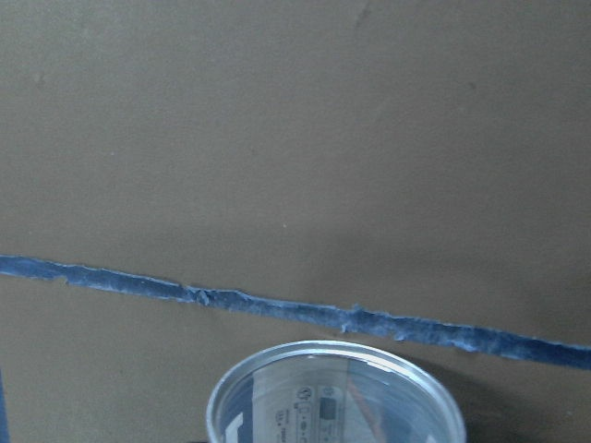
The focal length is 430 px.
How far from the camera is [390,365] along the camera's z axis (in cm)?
15.9

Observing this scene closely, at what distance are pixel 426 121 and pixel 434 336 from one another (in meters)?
0.077

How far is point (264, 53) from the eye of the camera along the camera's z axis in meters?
0.146

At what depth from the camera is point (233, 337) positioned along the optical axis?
175 millimetres

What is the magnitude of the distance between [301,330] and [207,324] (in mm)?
39

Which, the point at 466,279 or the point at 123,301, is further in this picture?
the point at 123,301

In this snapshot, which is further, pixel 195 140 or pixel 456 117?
pixel 195 140

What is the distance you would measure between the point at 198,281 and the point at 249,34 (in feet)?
0.309

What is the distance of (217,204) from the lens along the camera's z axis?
16.3 centimetres

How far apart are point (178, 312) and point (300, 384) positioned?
0.189 ft

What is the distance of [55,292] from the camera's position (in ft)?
0.618

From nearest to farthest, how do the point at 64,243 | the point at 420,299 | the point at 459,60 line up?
1. the point at 459,60
2. the point at 420,299
3. the point at 64,243

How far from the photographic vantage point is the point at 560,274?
0.468 feet

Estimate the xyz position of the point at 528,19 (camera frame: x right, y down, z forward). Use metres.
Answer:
(0.070, -0.061, 0.128)

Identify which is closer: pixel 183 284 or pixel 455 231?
pixel 455 231

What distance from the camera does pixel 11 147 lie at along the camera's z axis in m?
0.176

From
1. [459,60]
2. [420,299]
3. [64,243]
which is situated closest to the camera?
[459,60]

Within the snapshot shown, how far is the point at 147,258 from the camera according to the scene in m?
0.175

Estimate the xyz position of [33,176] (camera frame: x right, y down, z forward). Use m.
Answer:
(-0.108, -0.020, 0.177)

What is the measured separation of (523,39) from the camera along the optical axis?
129 mm

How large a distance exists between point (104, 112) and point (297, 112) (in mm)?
75

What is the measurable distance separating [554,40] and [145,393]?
0.672 ft

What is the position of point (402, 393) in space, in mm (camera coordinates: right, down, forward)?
(40, 64, 161)
